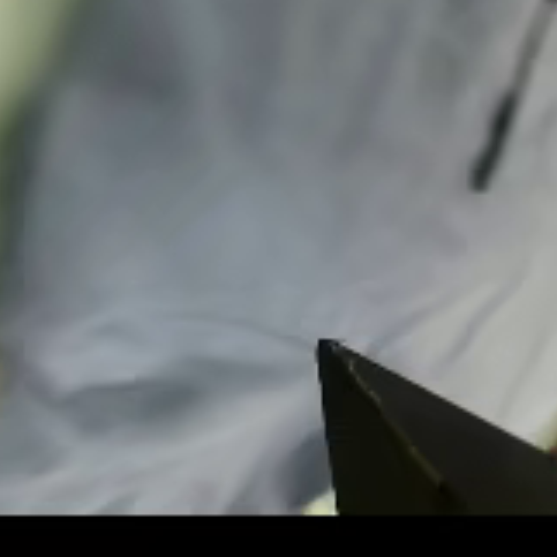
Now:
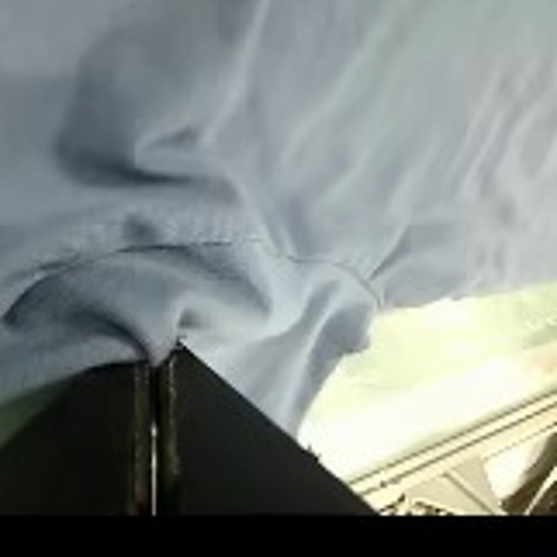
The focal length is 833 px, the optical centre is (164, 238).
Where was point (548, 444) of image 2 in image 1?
out of view
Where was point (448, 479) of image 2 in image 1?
out of view
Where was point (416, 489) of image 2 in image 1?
out of view
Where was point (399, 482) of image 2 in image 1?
out of view
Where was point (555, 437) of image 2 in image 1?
out of view
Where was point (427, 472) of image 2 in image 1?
out of view
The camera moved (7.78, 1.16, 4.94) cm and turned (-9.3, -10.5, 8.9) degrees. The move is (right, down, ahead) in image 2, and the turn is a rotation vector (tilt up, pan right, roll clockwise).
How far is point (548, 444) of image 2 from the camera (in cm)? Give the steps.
Same point in image 1: out of view, so can't triangulate
Depth by eye ≈ 58.3 cm
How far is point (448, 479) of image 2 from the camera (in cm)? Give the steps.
Same point in image 1: out of view, so can't triangulate
Depth by eye ≈ 44.0 cm
